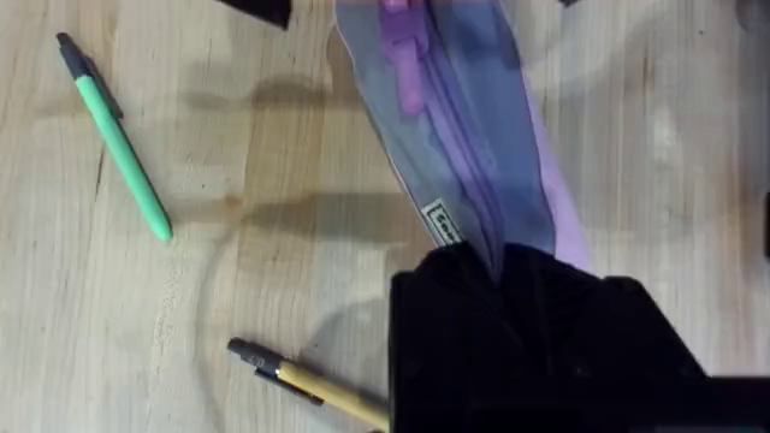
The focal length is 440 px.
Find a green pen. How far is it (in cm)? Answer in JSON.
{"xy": [117, 138], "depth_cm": 26.6}
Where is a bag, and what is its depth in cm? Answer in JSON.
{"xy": [463, 132], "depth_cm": 18.5}
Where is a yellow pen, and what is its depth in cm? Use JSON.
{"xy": [315, 385], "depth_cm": 25.1}
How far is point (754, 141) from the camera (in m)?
0.269
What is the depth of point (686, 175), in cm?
26.8
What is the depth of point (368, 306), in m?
0.262
